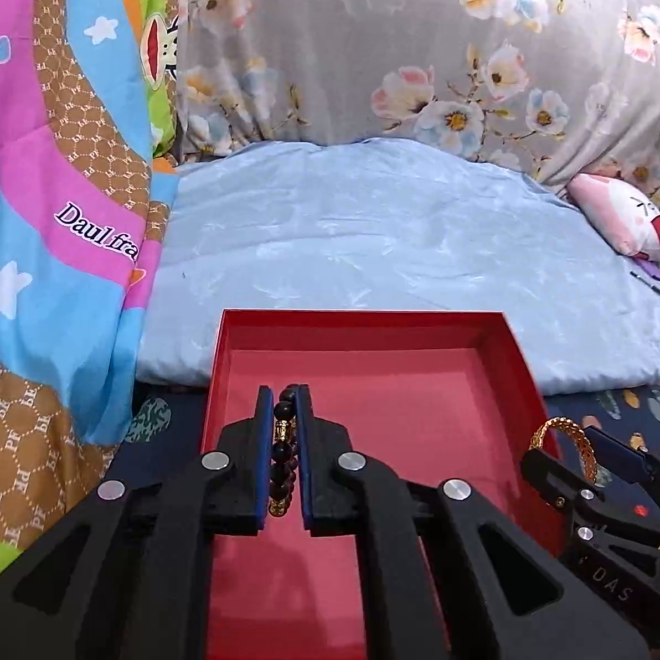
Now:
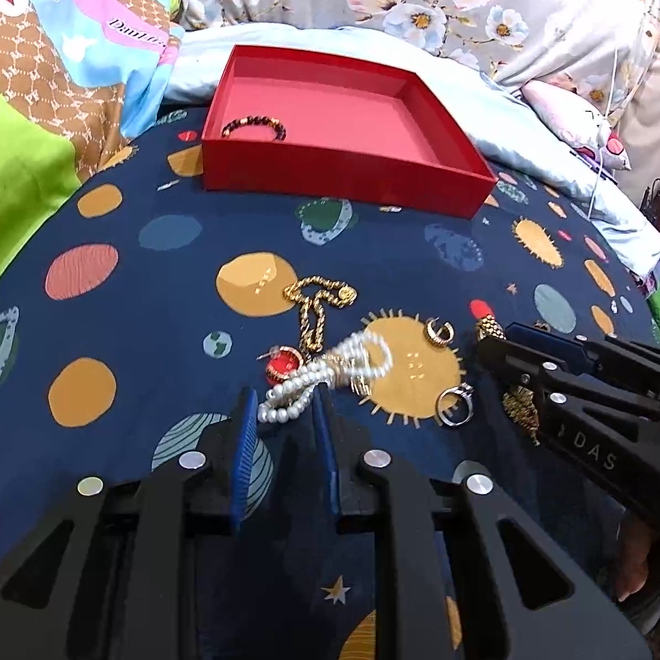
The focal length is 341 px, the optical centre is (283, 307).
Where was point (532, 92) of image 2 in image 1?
[579, 190]
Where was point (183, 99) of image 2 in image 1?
[162, 383]
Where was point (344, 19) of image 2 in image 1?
[369, 129]
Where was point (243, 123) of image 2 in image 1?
hidden
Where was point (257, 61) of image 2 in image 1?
[263, 331]
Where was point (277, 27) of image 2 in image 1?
[294, 149]
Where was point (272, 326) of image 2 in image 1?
out of view
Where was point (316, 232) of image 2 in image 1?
out of view
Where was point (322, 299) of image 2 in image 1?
out of view
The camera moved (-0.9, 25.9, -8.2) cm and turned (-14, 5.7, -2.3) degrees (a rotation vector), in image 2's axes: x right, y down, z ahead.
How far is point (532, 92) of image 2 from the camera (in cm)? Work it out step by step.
Same point in image 1: (579, 190)
Lens distortion: too large to triangulate
Depth by eye: about 77.7 cm
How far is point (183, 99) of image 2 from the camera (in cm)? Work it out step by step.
Same point in image 1: (162, 383)
Lens distortion: too large to triangulate
Depth by eye: about 36.2 cm
